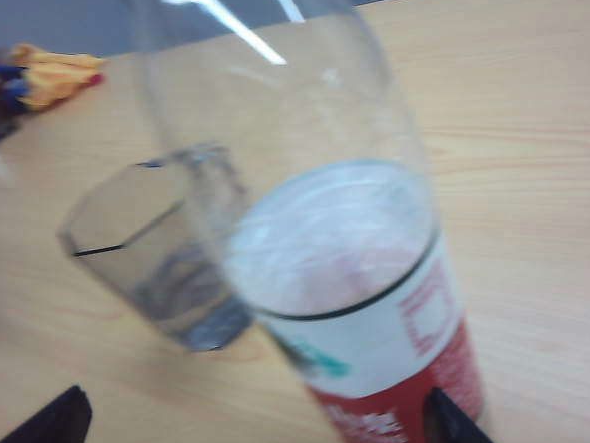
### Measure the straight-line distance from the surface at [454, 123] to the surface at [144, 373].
Roughly 30.1 centimetres.

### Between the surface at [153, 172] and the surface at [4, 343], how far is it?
Roughly 22.1 centimetres.

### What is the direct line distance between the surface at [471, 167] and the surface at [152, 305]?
Roughly 23.4 centimetres.

